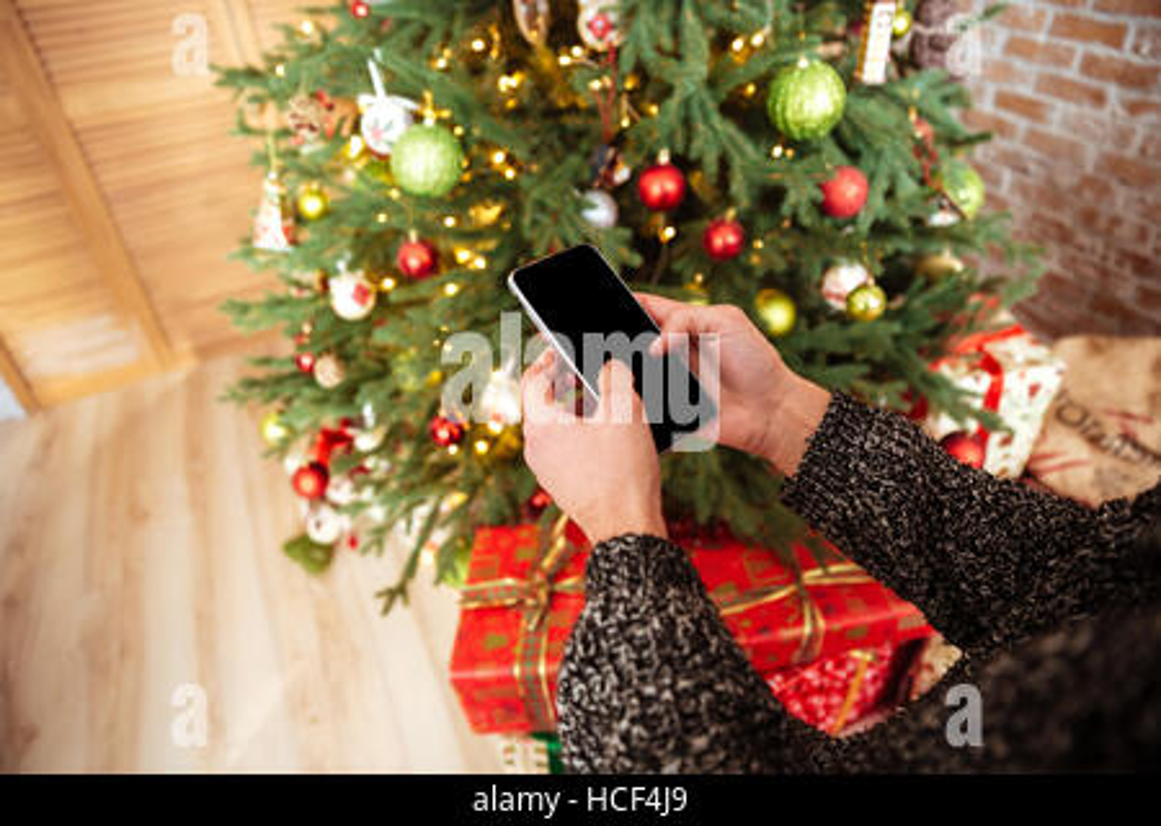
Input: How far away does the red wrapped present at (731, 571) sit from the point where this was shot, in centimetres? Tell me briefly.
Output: The camera sees the red wrapped present at (731, 571) at a depth of 79.0 centimetres.
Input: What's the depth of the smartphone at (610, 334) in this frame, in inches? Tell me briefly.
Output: The smartphone at (610, 334) has a depth from the camera of 20.2 inches.
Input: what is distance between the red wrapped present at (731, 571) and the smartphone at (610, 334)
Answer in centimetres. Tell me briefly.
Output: The red wrapped present at (731, 571) and the smartphone at (610, 334) are 36.9 centimetres apart.
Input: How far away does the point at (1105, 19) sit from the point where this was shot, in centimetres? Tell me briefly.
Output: The distance between the lens and the point at (1105, 19) is 101.6 centimetres.
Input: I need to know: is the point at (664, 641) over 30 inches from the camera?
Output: Nope
